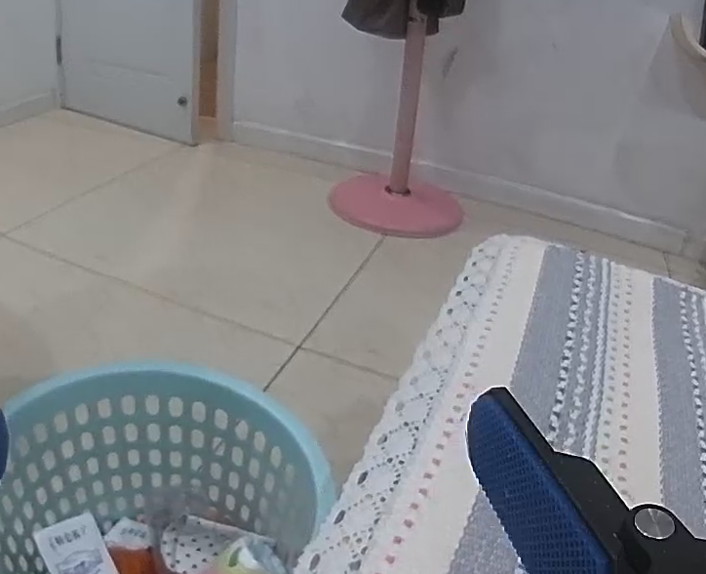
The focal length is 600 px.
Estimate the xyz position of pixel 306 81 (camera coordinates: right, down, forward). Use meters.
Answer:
(-0.135, -0.648, 1.827)

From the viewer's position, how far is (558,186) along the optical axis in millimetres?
1711

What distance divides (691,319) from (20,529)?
0.642 meters

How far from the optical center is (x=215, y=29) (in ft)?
6.073

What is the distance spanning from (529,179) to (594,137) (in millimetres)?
240

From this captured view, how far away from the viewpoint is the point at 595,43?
1488 millimetres

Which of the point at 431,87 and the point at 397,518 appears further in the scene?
the point at 431,87

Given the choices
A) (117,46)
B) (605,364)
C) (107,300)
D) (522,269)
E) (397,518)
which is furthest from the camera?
(117,46)

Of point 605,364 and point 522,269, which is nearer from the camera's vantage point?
point 605,364

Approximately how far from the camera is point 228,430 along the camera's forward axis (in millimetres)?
493

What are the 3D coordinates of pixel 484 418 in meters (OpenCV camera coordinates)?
(0.025, 0.024, 0.107)

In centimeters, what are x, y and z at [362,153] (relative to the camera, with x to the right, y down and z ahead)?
(3.4, -41.5, 186.3)

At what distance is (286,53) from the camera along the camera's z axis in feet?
5.921

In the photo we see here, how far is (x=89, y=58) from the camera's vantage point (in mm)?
2038

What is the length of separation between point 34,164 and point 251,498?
158.3 centimetres

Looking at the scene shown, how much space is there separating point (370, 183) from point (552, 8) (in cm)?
73.8

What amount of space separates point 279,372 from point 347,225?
61.1 cm

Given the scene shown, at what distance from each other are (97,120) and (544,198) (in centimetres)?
164.4

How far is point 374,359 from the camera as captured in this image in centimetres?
109.1

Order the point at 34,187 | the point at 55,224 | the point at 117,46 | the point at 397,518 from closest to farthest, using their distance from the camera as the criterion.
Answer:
the point at 397,518 → the point at 55,224 → the point at 34,187 → the point at 117,46

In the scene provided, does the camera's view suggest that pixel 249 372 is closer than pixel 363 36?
Yes

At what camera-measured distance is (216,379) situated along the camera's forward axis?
1.591ft

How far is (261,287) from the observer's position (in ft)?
4.096
